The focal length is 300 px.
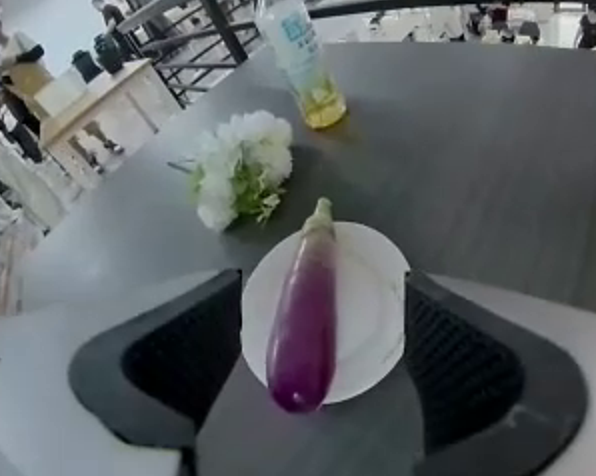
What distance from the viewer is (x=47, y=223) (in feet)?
10.317

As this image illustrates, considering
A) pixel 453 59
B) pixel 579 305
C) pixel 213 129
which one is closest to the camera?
pixel 579 305

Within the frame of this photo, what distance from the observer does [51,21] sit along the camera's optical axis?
445.1cm

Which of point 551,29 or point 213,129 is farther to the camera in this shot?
point 551,29

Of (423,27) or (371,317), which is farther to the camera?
(423,27)

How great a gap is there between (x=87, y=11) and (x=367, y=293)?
8133mm

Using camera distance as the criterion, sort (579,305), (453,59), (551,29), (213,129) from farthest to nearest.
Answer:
1. (551,29)
2. (213,129)
3. (453,59)
4. (579,305)

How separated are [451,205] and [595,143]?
0.159 meters

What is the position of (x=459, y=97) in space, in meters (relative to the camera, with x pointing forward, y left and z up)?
(0.316, -0.203, 0.164)

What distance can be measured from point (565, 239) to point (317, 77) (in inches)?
12.29

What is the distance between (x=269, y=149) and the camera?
0.346 metres

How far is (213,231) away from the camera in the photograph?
0.387m

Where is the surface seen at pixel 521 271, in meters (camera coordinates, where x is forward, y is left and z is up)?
(0.203, -0.164, -0.035)

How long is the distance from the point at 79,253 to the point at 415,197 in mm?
559

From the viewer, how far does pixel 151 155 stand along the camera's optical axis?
23.61 inches

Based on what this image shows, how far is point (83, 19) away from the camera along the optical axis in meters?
4.816

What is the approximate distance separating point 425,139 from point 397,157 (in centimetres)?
3.9

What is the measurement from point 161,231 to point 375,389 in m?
0.354

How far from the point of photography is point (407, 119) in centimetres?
33.7

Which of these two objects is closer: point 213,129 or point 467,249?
point 467,249

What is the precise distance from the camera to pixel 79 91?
6.202ft

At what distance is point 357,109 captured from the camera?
0.391 metres

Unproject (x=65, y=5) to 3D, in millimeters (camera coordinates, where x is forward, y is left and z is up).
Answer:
(4385, 5311, 4481)
